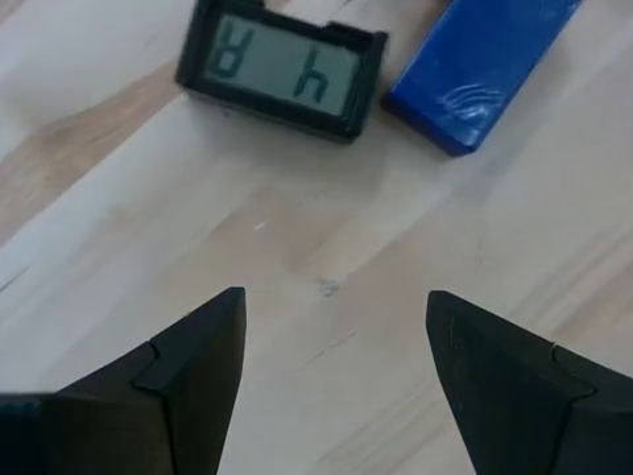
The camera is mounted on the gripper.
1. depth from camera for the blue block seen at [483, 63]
approx. 5.3 inches
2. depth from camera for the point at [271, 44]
approx. 5.4 inches
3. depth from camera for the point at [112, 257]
approx. 5.8 inches
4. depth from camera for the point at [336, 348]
approx. 6.1 inches
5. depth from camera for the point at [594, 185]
approx. 6.1 inches
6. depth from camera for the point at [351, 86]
approx. 5.4 inches
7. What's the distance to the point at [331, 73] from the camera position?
approx. 5.4 inches
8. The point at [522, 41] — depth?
approx. 5.3 inches
